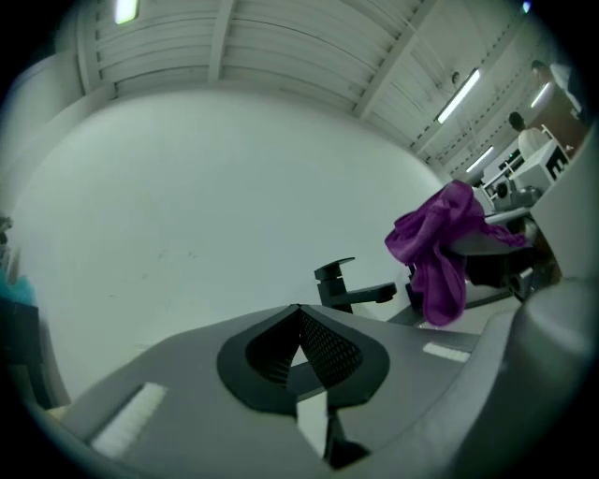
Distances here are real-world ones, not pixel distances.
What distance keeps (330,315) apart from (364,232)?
1.429 feet

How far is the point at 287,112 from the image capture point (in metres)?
0.798

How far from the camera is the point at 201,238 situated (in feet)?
0.920

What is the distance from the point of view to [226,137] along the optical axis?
46.9cm

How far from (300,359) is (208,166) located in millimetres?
566

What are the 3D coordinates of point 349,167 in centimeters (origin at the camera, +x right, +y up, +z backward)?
(25.0, 35.4, -65.2)

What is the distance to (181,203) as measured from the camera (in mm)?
294

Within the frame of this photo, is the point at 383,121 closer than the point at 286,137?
No

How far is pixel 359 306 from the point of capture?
1.092 feet

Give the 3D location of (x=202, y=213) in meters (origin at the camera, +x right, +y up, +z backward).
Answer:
(-0.240, 0.059, -0.305)

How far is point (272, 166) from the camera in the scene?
1.520ft

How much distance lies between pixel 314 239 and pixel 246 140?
0.491 metres

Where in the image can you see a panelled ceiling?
[280, 48]

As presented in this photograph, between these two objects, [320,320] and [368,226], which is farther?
[368,226]

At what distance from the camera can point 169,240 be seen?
0.818ft

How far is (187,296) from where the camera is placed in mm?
222

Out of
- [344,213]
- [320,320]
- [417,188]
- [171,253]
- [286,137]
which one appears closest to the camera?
[320,320]

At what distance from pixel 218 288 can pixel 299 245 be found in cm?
20.9
